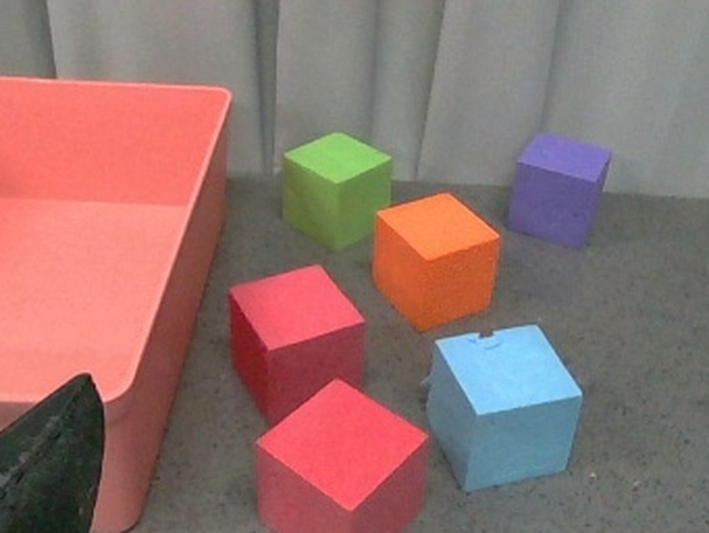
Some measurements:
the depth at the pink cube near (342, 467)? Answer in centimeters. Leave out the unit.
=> 38.0
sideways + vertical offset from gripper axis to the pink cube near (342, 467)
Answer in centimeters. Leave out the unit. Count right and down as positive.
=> (-2.1, 20.7)
